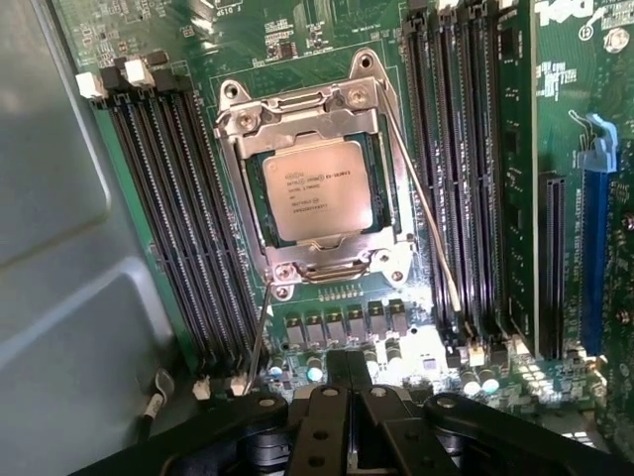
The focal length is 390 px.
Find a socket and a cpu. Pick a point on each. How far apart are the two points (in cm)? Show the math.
Socket: pixel (253, 193), depth ≈ 17.5 cm
Cpu: pixel (319, 189), depth ≈ 16.6 cm
Gap across the image ≈ 3.0 cm
Depth gap = 17.5 - 16.6 = 0.9 cm
Straight-line distance = sqrt(gap across the image^2 + depth gap^2) = sqrt(3.0^2 + 0.9^2) = 3.1 cm
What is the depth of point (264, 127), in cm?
15.9
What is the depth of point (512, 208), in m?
0.156
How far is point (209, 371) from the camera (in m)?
0.201
